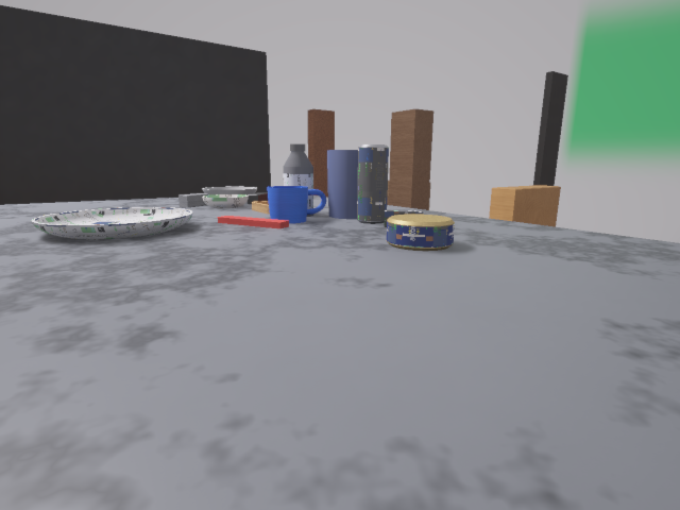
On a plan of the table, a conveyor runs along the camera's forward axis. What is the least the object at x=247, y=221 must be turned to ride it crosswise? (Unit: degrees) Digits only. 28
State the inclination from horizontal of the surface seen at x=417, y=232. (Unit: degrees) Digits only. 90
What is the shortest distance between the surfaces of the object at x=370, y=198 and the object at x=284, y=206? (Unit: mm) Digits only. 65
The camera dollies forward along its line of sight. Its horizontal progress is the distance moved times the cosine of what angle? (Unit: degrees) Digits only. 13
